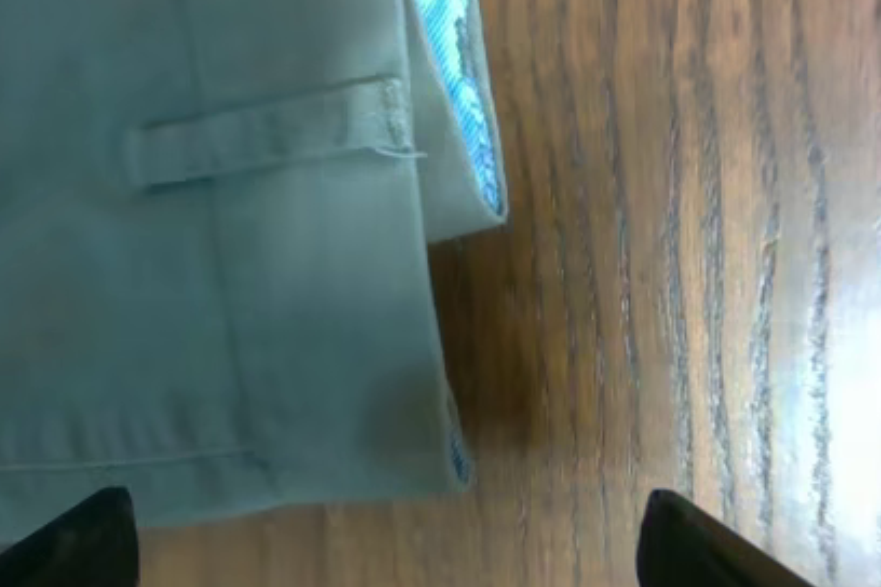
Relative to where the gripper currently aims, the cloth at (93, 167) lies 5 centimeters to the left and 4 centimeters up.
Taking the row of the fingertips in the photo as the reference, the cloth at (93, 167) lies above it.
